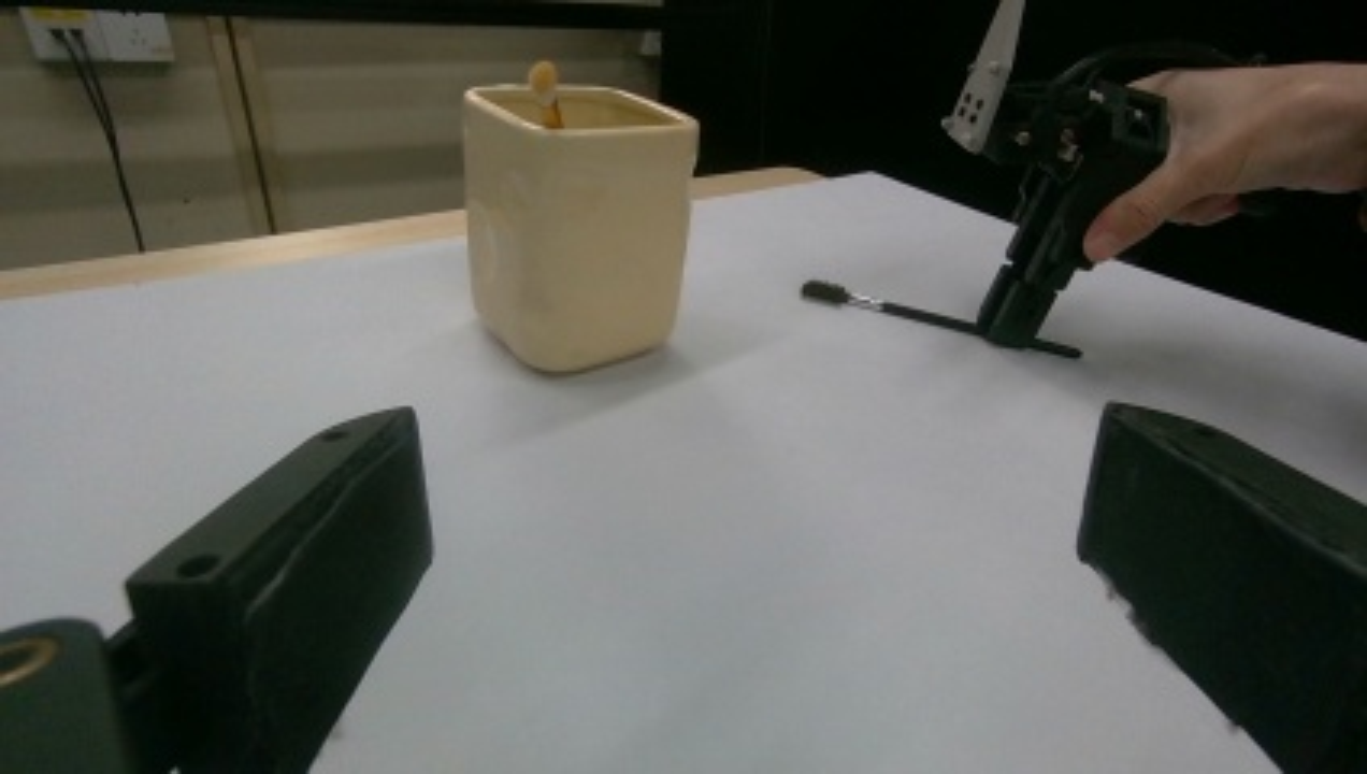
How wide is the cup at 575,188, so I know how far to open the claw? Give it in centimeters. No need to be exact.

approx. 10 cm

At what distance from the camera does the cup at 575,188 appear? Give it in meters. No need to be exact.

approx. 0.26 m

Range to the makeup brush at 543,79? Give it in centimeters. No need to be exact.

approx. 24 cm

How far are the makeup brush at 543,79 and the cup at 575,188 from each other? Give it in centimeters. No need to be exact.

approx. 4 cm

